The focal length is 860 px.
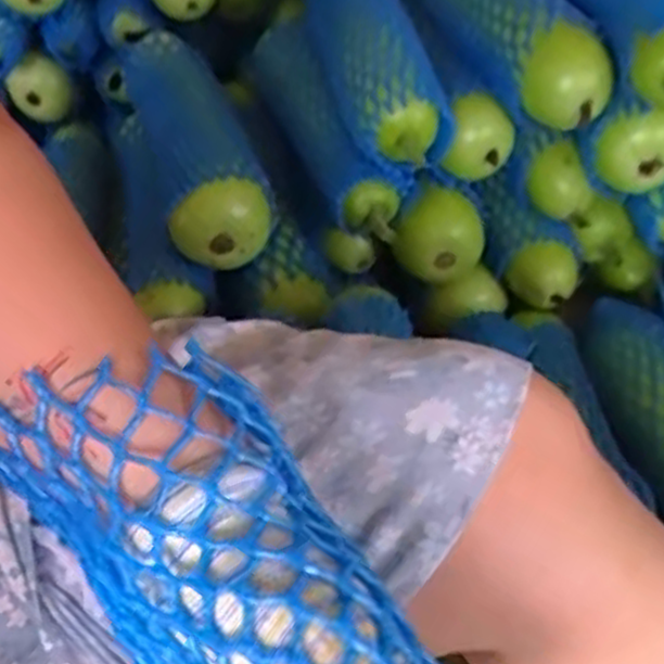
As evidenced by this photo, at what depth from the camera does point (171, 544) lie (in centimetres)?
26.2

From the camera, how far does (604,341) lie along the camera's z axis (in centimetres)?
70.8

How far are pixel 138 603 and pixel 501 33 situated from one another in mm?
530

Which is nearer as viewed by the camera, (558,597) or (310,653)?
(310,653)

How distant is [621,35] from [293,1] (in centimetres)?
31.8

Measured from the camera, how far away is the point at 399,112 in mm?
617

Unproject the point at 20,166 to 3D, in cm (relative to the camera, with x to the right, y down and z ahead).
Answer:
(-11.2, -5.8, 32.7)

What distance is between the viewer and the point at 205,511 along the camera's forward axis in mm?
260

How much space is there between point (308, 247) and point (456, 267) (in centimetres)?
12.5

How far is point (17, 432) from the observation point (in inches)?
11.27

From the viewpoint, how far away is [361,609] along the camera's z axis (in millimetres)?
240

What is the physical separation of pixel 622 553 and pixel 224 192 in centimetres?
40.5

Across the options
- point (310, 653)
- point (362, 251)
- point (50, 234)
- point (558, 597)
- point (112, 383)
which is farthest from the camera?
point (362, 251)

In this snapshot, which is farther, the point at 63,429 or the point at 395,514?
the point at 395,514

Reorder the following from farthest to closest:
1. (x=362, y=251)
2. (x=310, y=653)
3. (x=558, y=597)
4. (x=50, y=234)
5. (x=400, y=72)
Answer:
(x=362, y=251), (x=400, y=72), (x=558, y=597), (x=50, y=234), (x=310, y=653)

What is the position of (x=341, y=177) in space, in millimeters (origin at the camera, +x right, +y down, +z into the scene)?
(8, -113, 663)

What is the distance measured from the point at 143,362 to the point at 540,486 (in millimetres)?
168

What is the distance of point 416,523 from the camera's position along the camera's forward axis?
329 millimetres

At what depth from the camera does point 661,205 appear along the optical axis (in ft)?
2.240

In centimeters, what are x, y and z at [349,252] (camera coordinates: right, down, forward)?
(1.6, -6.5, 73.5)

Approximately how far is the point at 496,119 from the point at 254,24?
0.306m

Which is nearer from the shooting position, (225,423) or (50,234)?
(225,423)

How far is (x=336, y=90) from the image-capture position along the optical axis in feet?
2.230
